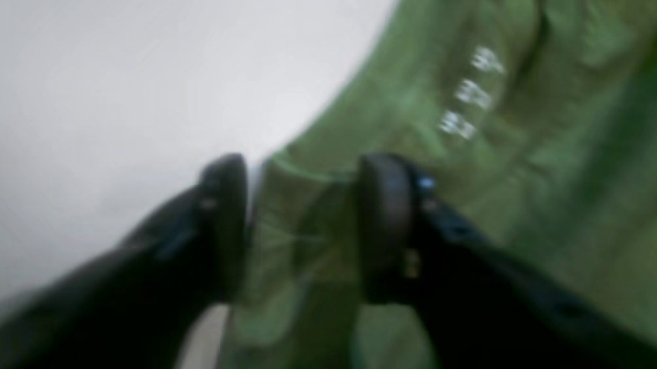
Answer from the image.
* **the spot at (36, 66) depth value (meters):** 0.106
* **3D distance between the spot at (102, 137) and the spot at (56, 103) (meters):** 0.017
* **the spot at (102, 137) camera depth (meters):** 0.113
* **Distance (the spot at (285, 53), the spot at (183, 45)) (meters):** 0.036
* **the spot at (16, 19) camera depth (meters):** 0.105
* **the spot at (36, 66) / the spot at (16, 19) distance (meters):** 0.015
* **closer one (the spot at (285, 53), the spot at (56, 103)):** spot at (56, 103)
